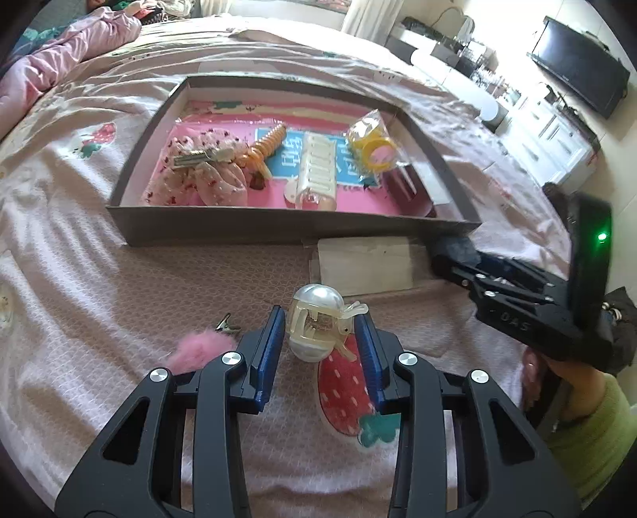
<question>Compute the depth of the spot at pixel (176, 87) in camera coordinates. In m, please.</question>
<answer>Estimated at 0.188 m.</answer>
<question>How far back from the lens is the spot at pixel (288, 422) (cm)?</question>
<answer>Maybe 10.5 cm.</answer>
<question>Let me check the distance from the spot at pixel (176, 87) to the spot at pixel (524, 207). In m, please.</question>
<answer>Straight line: 0.568 m.</answer>
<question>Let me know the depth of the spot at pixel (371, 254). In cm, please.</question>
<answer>About 16.5 cm from the camera.</answer>
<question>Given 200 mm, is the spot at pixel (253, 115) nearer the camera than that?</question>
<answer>Nope.</answer>
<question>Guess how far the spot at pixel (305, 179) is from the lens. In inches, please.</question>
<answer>I'd say 6.0 in.</answer>
